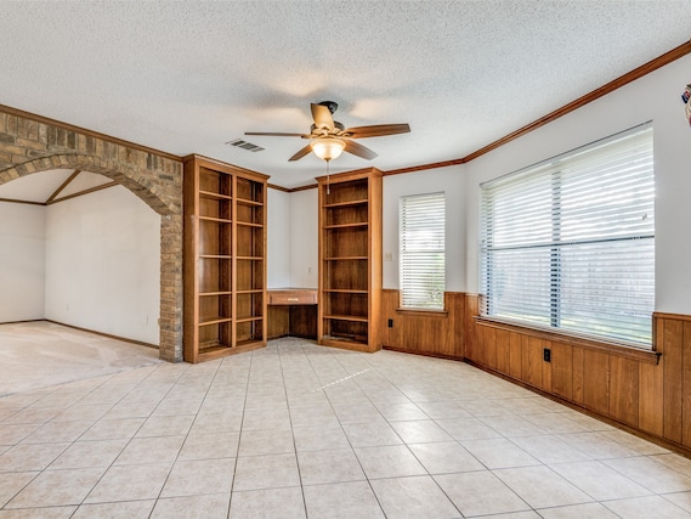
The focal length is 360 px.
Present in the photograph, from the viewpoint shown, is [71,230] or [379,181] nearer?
[379,181]

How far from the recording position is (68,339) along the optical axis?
5.82 m

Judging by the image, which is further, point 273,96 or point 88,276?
point 88,276

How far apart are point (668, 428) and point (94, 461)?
381 centimetres

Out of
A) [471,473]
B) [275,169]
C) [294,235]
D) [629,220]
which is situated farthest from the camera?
[294,235]

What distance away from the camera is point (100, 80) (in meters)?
2.69

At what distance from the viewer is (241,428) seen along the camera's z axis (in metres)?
2.74

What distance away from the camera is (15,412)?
2.93m

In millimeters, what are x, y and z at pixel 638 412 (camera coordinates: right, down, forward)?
(2139, 1120, 2680)

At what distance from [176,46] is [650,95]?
328cm

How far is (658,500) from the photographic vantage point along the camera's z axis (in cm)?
198

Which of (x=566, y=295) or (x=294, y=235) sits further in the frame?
(x=294, y=235)

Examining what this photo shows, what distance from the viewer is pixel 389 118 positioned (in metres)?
3.40

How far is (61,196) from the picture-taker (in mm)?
7341

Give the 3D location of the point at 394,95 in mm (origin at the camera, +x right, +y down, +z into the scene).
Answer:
(398, -1350, 2956)

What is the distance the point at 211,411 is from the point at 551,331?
3.16 metres

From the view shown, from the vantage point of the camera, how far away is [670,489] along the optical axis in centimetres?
207

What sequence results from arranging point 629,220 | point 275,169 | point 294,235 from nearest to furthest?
point 629,220
point 275,169
point 294,235

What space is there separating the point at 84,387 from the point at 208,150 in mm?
2941

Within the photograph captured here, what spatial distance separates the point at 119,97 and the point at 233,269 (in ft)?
8.51

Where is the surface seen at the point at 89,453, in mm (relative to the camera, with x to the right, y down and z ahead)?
(-1700, 1288, 2320)

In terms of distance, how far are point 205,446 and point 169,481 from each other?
0.41 metres

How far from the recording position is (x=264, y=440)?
255cm
